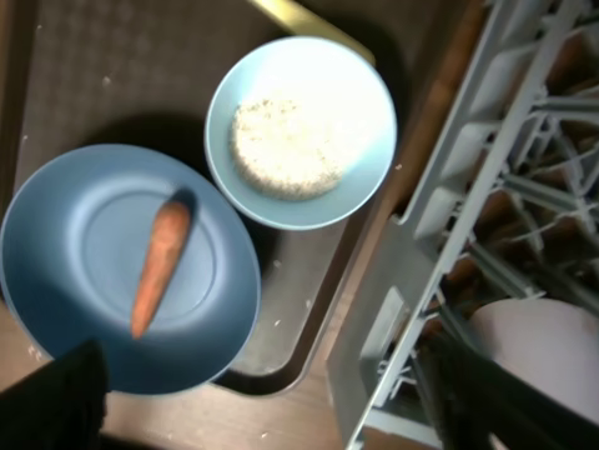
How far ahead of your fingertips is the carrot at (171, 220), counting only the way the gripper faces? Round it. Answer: about 21 cm
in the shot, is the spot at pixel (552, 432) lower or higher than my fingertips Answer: lower
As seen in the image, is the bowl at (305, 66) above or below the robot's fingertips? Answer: above
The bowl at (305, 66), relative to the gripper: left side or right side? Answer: right
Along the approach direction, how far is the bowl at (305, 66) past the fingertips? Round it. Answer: about 21 cm
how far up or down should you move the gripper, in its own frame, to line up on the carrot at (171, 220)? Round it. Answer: 5 cm down
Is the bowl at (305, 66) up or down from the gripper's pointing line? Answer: up
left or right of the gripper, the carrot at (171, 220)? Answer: left
